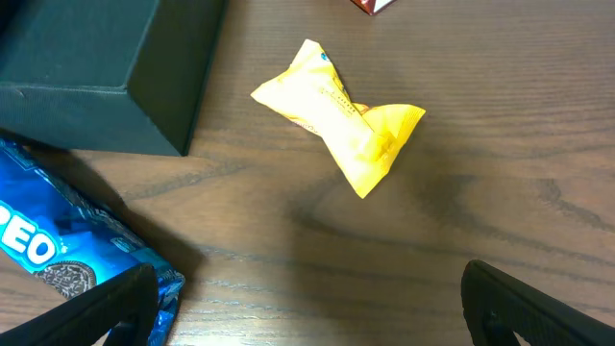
Moving the blue Oreo packet seen at (62,234) the least distance sideways to touch a side border, which border, right or left, would it touch?
Answer:
left
If the wrist camera were rolled a full turn about its viewing axis before the shot, which side of the yellow wrapper seen at (363,133) would the blue Oreo packet seen at (62,234) appear on, right or left?
Answer:
left
If a level laser beam moves upward across the image from its bottom, which of the yellow wrapper seen at (363,133) or the blue Oreo packet seen at (62,234) does it cross first?
Answer:
the blue Oreo packet
With pixel rows counted downward from the top edge, which has the larger row number, the blue Oreo packet seen at (62,234) or the yellow wrapper seen at (363,133)?
Answer:
the blue Oreo packet
